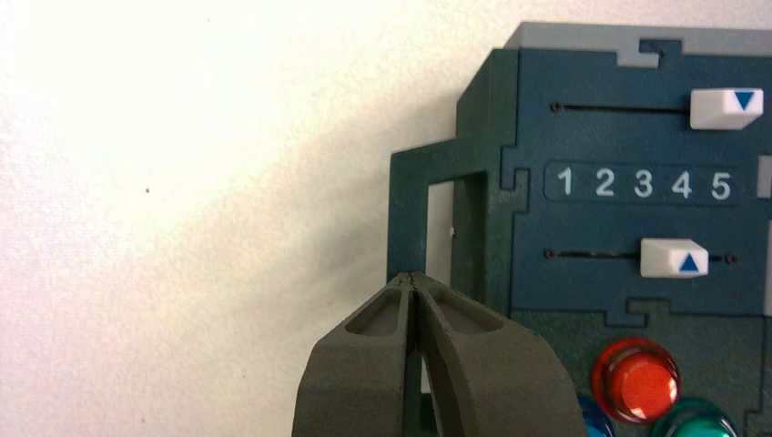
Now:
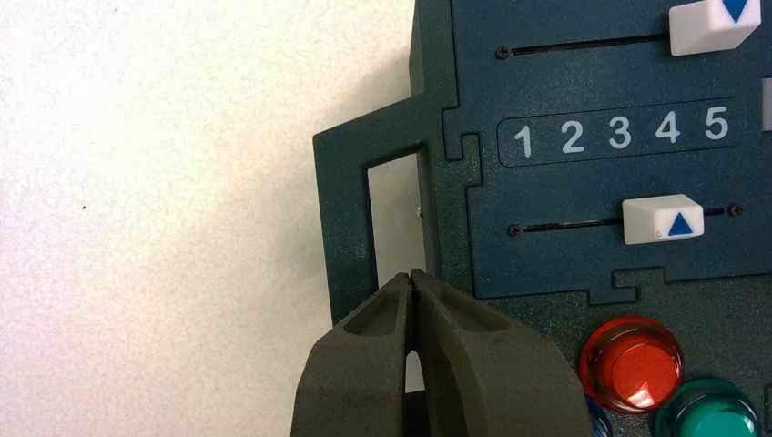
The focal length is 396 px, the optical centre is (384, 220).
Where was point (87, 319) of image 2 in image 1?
[131, 296]
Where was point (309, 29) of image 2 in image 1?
[379, 61]
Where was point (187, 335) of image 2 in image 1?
[224, 322]
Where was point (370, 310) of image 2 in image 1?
on the gripper
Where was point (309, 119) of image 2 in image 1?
[368, 138]
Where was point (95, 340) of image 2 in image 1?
[134, 318]
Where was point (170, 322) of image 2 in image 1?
[209, 308]
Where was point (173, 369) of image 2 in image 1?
[204, 354]
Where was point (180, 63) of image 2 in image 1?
[259, 74]
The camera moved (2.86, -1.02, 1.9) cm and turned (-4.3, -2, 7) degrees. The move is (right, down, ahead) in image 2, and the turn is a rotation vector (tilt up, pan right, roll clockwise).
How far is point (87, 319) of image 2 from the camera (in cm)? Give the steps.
Match in image 1: (131, 296)
Lens distortion: small
Without the rotation = (131, 296) rotated by (4.3, 2, -7) degrees = (162, 293)
Shift in x = 162 - 87 = 75 px
Pixels from centre = 162 - 384 = -222 px
Depth = (focal length · move right - pixels from centre · move ahead) / shift = (396 · 2.86 - (-222) · 1.9) / 75 = (1132.56 - (-421.8)) / 75 = 1554.36 / 75 = 20.7 cm
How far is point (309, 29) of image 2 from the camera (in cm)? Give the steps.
Match in image 1: (379, 61)
Lens distortion: small
Without the rotation = (379, 61) rotated by (4.3, 2, -7) degrees = (371, 27)
Shift in x = 371 - 309 = 62 px
Pixels from centre = 371 - 384 = -13 px
Depth = (focal length · move right - pixels from centre · move ahead) / shift = (396 · 2.86 - (-13) · 1.9) / 62 = (1132.56 - (-24.7)) / 62 = 1157.26 / 62 = 18.7 cm
